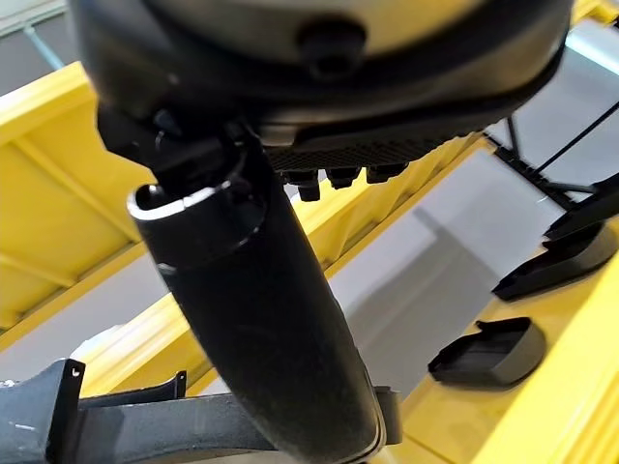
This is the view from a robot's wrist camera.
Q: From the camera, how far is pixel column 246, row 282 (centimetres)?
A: It's 6.3 cm away.
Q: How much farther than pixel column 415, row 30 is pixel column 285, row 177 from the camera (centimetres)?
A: Just about 5.1 cm.
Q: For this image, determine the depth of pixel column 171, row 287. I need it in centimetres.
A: It's about 6.6 cm away.
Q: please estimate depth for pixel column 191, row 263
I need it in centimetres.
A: It's 6.1 cm away.
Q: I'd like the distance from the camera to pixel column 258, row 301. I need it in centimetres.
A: Pixel column 258, row 301 sits about 6.5 cm away.
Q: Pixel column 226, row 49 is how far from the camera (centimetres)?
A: Roughly 4.7 cm.
